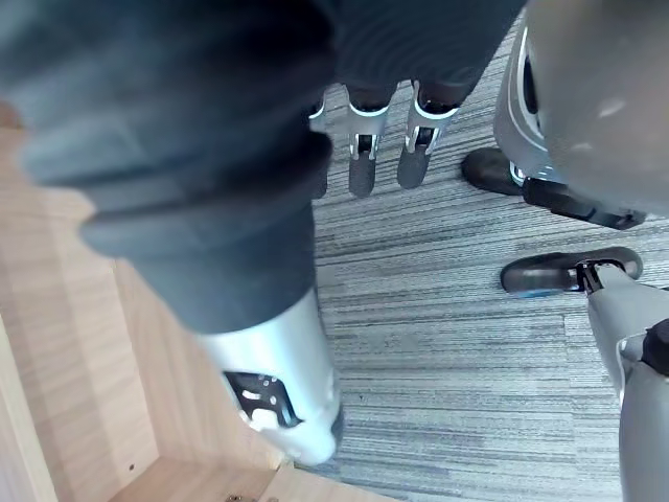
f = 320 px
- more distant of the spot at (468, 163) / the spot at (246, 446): the spot at (246, 446)
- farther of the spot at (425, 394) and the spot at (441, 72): the spot at (425, 394)
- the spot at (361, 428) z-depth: 70.7 centimetres
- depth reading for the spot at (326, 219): 65.7 centimetres
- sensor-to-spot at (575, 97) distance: 11.5 centimetres
